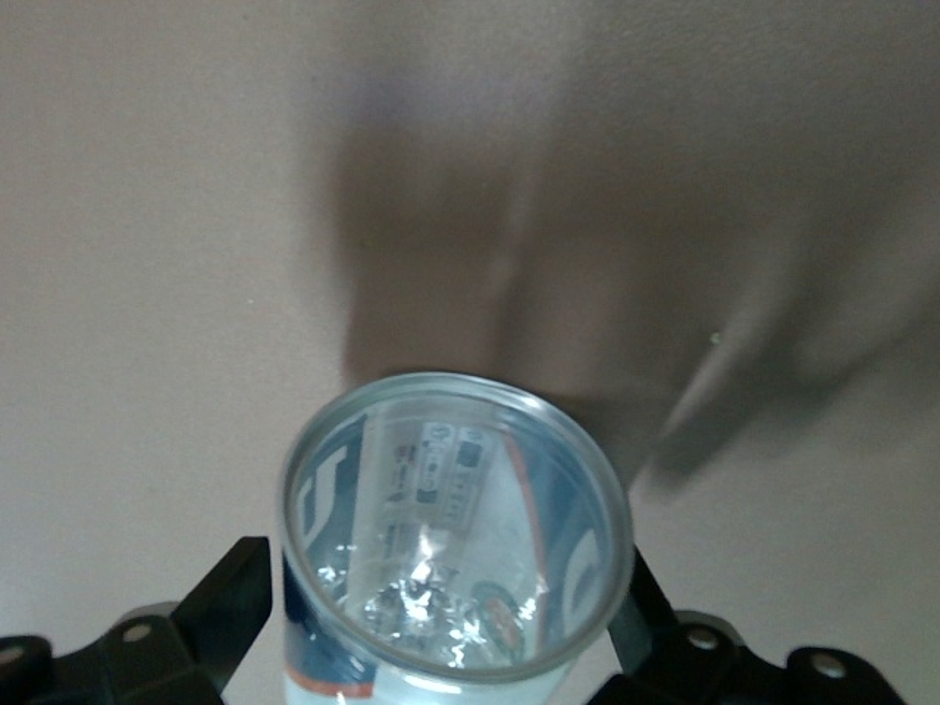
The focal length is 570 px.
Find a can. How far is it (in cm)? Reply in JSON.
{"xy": [456, 514], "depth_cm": 15.4}
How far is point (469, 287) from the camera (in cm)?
13.2
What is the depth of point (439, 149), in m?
0.115
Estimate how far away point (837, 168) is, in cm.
10.0
